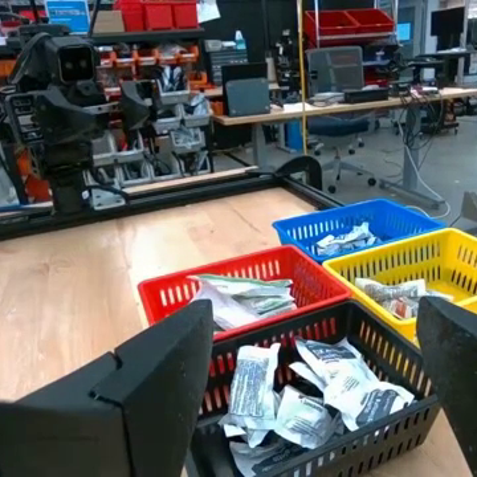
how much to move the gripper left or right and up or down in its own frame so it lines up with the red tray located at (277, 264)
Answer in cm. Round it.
Left: 1 centimetre; down: 11 centimetres.
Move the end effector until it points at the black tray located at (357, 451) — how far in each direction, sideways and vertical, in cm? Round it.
Right: 4 centimetres; down: 14 centimetres.
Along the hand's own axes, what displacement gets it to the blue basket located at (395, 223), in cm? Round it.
Right: 13 centimetres; down: 10 centimetres; forward: 38 centimetres.
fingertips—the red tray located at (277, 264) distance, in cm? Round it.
31 centimetres.
